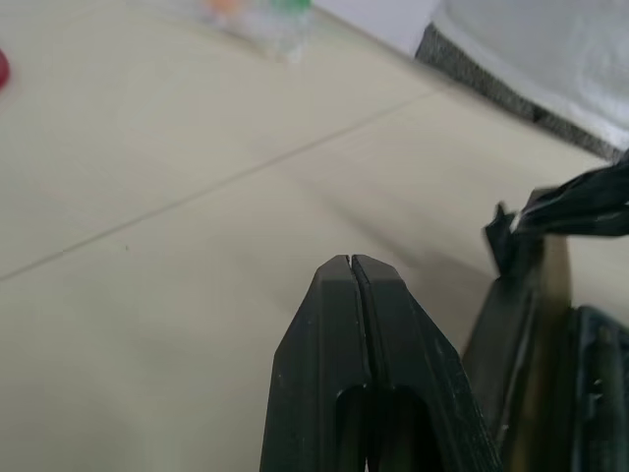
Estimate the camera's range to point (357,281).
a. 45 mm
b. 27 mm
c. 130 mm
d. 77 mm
d
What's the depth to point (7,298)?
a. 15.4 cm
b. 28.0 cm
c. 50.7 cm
a
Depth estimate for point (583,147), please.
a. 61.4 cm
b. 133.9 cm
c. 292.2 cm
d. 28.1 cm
a
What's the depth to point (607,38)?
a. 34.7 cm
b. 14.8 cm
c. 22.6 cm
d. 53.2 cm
d
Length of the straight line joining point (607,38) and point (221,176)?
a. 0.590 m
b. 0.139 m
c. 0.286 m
a
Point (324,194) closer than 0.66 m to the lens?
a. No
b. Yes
b
